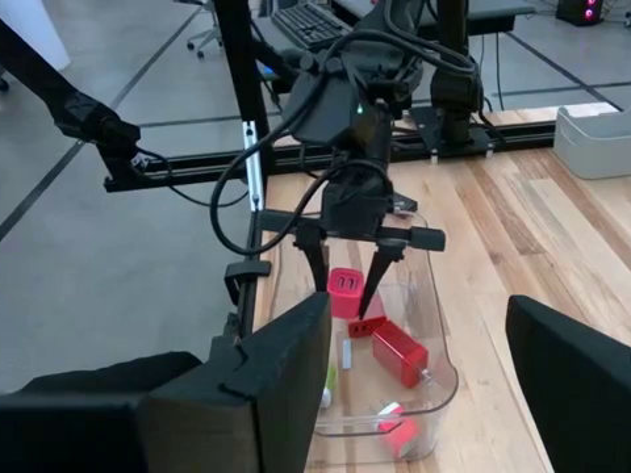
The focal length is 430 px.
<question>Tool frame: the red charger block seen at (401, 354)'s up/down offset from the tool axis (centimetres)?</question>
<answer>down 20.1 centimeters</answer>
<question>Tool tip moves 19 centimeters along its heading. Still short of the red charger block seen at (401, 354) afterwards? Write 1 for yes and 0 for no.</question>
<answer>1</answer>
